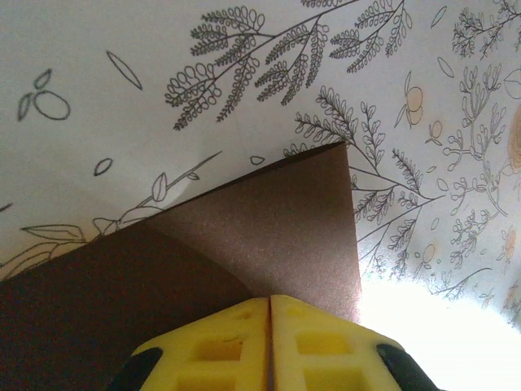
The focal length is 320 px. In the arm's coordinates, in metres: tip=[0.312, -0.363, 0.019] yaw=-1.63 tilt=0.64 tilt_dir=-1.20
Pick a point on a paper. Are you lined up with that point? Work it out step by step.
Paper: pixel (409, 81)
Going straight down, the gripper lands at: (267, 310)
Error right in the picture ≈ 0.059 m
Error up in the picture ≈ 0.069 m
Picture right, in the arm's axes = (cos(yaw), sin(yaw)) = (cos(-1.63), sin(-1.63)) = (-0.059, -0.998)
Picture up, in the arm's axes = (-sin(yaw), cos(yaw)) = (0.998, -0.059)
Move = error right × picture right + error up × picture up = 0.059 × (-0.059, -0.998) + 0.069 × (0.998, -0.059) = (0.065, -0.063) m
New position = tip + move = (0.312, -0.363) + (0.065, -0.063) = (0.377, -0.426) m
Length of the move = √(0.065² + (-0.063)²) = 0.091 m
Lined up (within 0.02 m)? 0.091 ≥ 0.02, so no
